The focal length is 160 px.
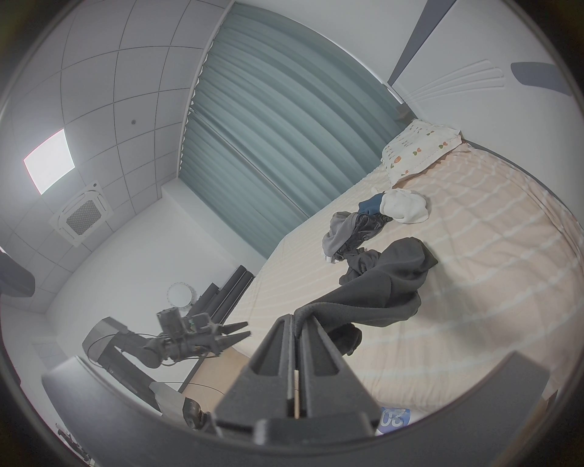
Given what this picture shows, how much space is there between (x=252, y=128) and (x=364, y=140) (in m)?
1.33

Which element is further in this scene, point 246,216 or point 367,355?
point 246,216

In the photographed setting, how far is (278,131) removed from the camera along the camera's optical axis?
5.380ft

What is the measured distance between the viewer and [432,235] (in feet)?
1.18

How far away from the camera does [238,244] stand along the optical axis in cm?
324.2

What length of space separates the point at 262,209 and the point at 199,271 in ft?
6.08

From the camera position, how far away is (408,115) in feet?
2.85

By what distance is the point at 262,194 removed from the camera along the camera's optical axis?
7.675 ft

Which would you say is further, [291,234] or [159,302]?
[159,302]

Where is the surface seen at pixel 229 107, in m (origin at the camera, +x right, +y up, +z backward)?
(-0.803, 1.638, -1.620)

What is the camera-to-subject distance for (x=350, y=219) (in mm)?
653

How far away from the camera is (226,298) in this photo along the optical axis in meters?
2.66

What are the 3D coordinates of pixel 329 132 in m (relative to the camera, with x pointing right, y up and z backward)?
(0.397, 1.056, -1.444)

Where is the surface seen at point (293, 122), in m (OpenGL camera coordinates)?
(0.021, 1.215, -1.516)

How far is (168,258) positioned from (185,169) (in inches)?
72.65

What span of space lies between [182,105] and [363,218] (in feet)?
9.54

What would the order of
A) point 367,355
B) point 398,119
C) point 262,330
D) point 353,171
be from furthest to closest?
point 353,171 → point 398,119 → point 262,330 → point 367,355

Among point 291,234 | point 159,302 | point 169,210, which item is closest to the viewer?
point 291,234

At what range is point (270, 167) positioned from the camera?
78.87 inches

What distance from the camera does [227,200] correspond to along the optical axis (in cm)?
277.9

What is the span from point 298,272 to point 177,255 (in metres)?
2.99

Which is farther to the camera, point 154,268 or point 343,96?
point 154,268

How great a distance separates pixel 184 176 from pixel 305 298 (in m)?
3.55
